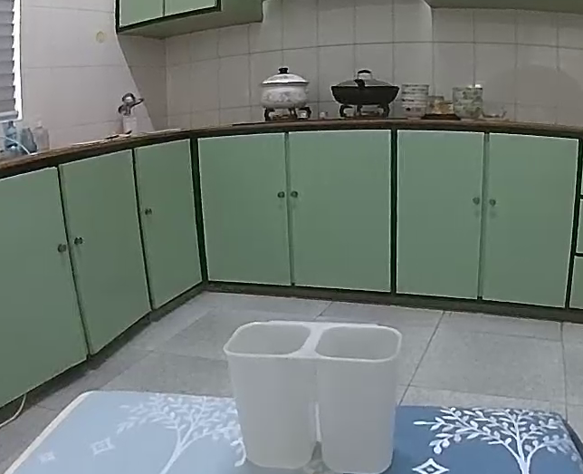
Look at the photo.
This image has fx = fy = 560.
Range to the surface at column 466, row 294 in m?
2.20 m from the camera.
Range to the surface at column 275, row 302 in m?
2.47 m from the camera.
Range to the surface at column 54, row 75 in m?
2.40 m from the camera.
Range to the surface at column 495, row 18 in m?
2.39 m from the camera.
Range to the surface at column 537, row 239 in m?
2.02 m from the camera.
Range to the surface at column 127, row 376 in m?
1.84 m from the camera.
